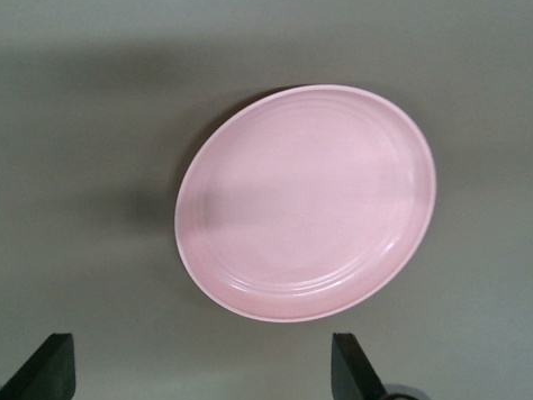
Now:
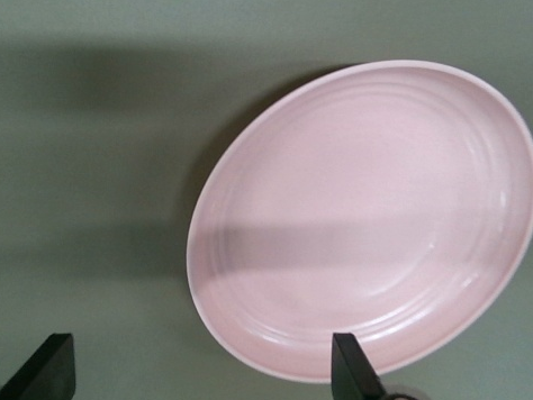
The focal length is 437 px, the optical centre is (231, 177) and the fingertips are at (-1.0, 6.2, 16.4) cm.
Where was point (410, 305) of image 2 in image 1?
[351, 263]
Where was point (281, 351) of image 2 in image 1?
[254, 299]
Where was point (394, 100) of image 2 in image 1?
[324, 112]
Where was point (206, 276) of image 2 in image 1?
[190, 238]
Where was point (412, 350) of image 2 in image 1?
[352, 297]
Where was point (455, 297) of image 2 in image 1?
[382, 257]
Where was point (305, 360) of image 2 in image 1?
[273, 306]
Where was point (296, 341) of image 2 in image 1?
[266, 292]
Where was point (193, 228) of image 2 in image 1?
[177, 200]
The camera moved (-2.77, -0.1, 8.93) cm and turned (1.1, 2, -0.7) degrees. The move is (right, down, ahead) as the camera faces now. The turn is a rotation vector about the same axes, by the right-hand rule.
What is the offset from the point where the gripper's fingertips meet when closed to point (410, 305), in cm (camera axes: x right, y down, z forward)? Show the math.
In image 1: (351, 263)
Lens distortion: small
Corrected for the turn = (351, 263) rotated by (-1.1, -2, 0.7) degrees = (334, 272)
Parallax in x = 334 - 410 = -76 px
Pixels from centre = 334 - 231 = 103 px
Depth = (focal length * move right - pixels from centre * move ahead) / parallax = (437 * (-2.77) - 103 * 8.93) / (-76) = (-1210.49 - 919.79) / (-76) = -2130.28 / (-76) = 28.0 cm
Right of the camera = (x - centre x) * depth / focal length = (410 - 231) * 28.0 / 437 = 11.5 cm
Down from the camera = (y - centre y) * depth / focal length = (305 - 177) * 28.0 / 437 = 8.2 cm
Offset = (right, down, depth) - fingertips = (11.5, 8.2, 28.0) - (-1.0, 6.2, 16.4) = (12.5, 2.0, 11.6) cm
Between the fingers? no
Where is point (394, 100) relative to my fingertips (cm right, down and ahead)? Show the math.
In image 1: (324, 112)
Lens distortion: small
Corrected for the turn = (324, 112) rotated by (-1.1, -2, 0.7) degrees = (309, 122)
Parallax in x = 309 - 394 = -85 px
Pixels from centre = 309 - 231 = 78 px
Depth = (focal length * move right - pixels from centre * move ahead) / parallax = (437 * (-2.77) - 78 * 8.93) / (-85) = (-1210.49 - 696.54) / (-85) = -1907.03 / (-85) = 22.4 cm
Right of the camera = (x - centre x) * depth / focal length = (394 - 231) * 22.4 / 437 = 8.4 cm
Down from the camera = (y - centre y) * depth / focal length = (100 - 177) * 22.4 / 437 = -3.9 cm
Offset = (right, down, depth) - fingertips = (8.4, -3.9, 22.4) - (-1.0, 6.2, 16.4) = (9.4, -10.1, 6.0) cm
Between the fingers? no
